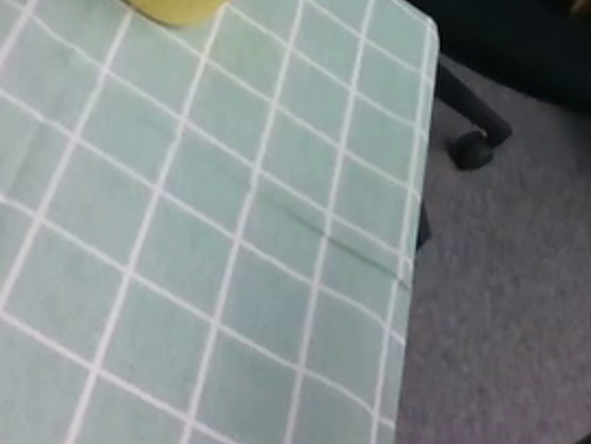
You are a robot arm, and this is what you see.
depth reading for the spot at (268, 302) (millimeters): 536
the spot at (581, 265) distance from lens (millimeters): 2014
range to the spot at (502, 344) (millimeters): 1772
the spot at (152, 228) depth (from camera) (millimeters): 520
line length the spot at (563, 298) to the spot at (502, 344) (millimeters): 202
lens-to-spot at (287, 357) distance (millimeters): 525
